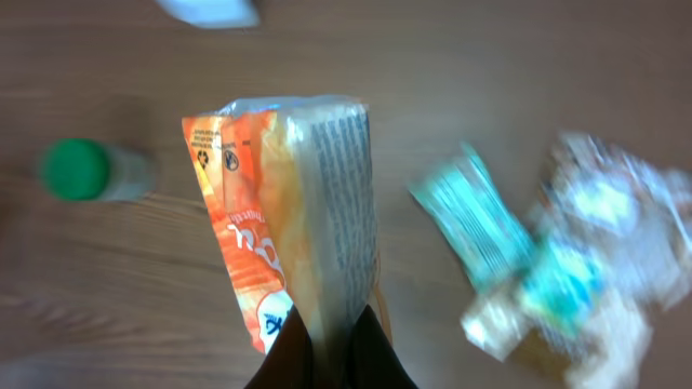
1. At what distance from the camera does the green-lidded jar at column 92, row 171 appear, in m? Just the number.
0.352
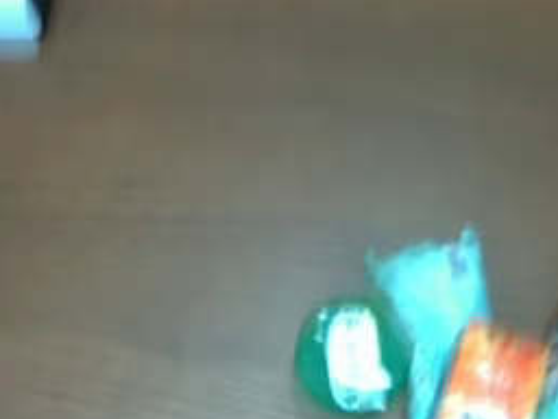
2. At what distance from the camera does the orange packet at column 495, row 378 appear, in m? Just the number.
0.408
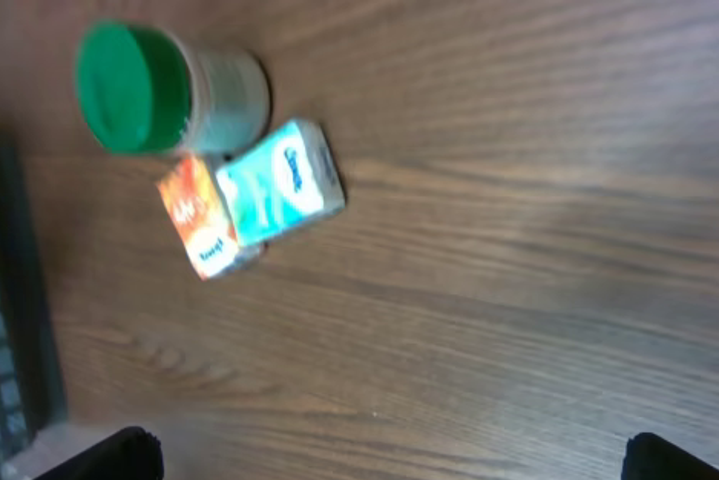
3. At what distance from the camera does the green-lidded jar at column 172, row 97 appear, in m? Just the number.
0.251
